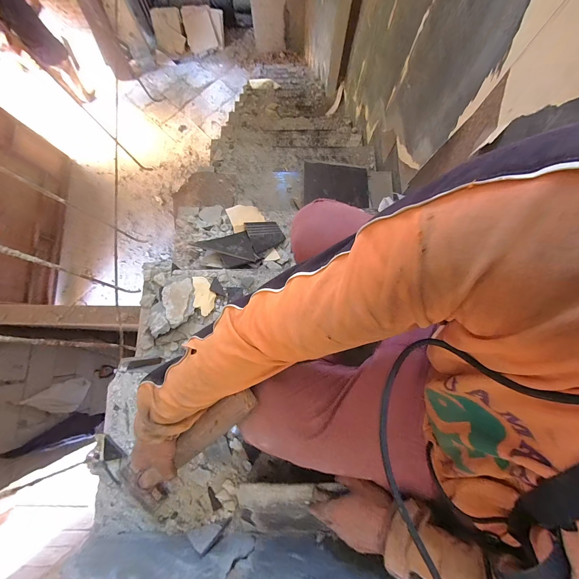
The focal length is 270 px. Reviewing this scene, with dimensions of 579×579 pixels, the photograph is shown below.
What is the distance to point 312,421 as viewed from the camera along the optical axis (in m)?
0.346

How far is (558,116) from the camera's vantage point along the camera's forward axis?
47.8 centimetres

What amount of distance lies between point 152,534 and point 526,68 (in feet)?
3.804

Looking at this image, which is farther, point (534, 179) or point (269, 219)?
point (269, 219)

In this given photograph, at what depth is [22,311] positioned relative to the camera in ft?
4.740

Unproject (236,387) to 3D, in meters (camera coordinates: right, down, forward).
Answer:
(-0.061, 0.113, 0.312)

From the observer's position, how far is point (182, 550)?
0.460m

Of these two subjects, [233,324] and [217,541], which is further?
[217,541]

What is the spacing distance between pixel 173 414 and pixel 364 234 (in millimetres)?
319

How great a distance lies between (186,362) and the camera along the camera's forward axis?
1.059ft

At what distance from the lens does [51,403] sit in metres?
1.846

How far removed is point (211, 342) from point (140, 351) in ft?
1.754

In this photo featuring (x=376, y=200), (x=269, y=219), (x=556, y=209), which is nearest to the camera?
(x=556, y=209)

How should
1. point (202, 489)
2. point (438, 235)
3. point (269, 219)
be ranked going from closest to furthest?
point (438, 235) → point (202, 489) → point (269, 219)

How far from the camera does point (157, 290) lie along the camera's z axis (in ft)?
2.503

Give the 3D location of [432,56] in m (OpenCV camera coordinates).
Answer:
(0.408, -0.665, 0.768)

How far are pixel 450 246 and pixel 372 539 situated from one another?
41.8 cm

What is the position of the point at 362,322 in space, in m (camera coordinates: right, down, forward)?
(0.058, 0.026, 0.214)

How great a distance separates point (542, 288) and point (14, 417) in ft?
8.107

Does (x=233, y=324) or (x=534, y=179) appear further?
(x=233, y=324)

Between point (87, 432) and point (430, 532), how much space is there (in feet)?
8.213

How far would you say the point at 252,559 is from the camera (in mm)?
442

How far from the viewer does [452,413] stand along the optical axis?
0.311 meters
